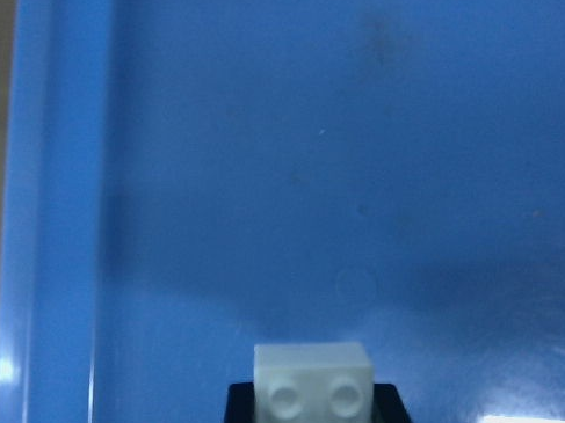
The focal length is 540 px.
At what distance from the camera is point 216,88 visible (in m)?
0.211

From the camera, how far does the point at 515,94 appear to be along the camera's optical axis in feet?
0.658

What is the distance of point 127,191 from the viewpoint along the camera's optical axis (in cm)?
21.5

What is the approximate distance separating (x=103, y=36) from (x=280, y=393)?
157mm

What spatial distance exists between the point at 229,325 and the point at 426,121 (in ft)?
0.359

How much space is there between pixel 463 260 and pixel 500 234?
0.017 meters

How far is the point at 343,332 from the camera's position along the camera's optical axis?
0.207 m

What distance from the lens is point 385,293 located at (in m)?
0.205

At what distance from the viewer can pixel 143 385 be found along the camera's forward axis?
0.215m

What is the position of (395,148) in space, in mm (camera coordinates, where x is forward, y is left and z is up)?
(204, -43, 24)

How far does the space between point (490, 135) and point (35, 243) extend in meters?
0.175

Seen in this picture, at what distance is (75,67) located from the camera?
213mm

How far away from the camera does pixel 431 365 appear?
0.204 meters

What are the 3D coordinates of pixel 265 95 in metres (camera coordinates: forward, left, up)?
(0.209, 0.007, 0.045)

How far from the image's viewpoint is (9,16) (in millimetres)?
220

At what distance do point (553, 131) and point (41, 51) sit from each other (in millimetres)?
194

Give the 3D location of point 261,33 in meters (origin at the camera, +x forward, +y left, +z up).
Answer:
(0.209, 0.008, 0.069)

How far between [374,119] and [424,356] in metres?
0.092
